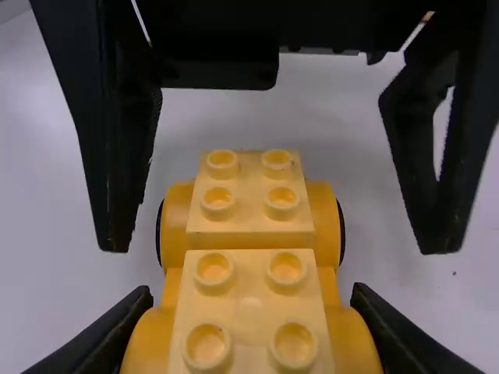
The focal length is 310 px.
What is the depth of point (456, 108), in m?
0.09
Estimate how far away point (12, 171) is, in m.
0.16
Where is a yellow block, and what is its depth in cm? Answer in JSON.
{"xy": [250, 315], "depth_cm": 6.5}
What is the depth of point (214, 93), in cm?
21.8
